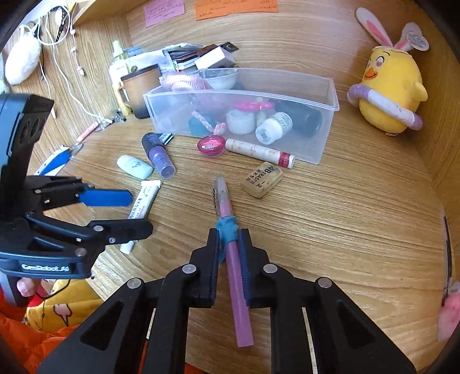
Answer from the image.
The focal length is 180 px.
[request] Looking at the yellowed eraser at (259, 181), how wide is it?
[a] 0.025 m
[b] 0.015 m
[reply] [a]
